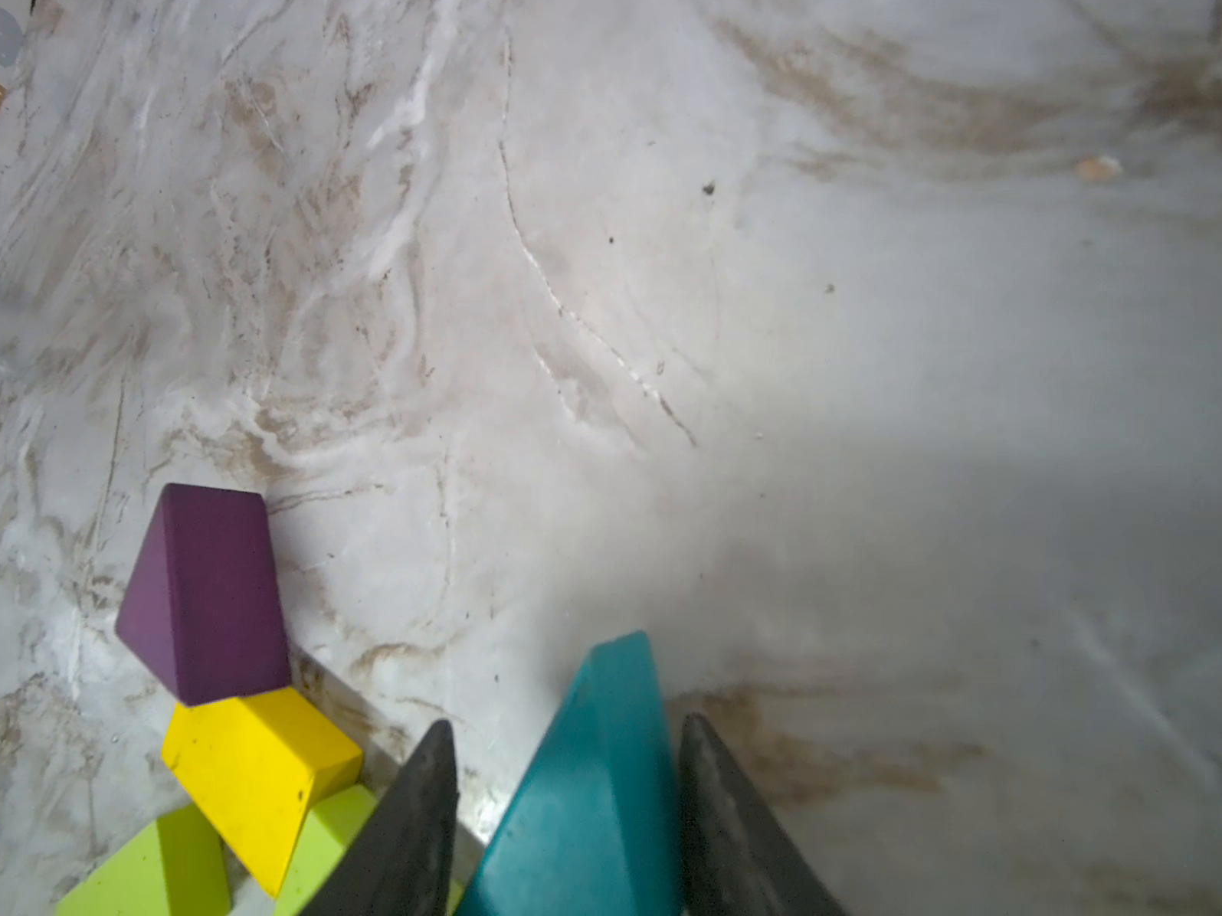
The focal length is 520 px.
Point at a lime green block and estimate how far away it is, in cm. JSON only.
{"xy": [163, 875], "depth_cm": 13.8}
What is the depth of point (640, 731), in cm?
8.8
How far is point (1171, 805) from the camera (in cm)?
6.9
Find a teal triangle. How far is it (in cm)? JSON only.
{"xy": [582, 850], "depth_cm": 7.5}
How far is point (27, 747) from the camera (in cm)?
21.2
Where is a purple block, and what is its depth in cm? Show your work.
Location: (199, 620)
Opposite edges: (177, 484), (211, 700)
Size in pixels = sqrt((211 - 177)**2 + (700 - 484)**2) = 219 px
Physical size ~ 5.6 cm
Depth = focal length * physical size / size in pixels = 520 * 5.6 / 219 = 13.3 cm
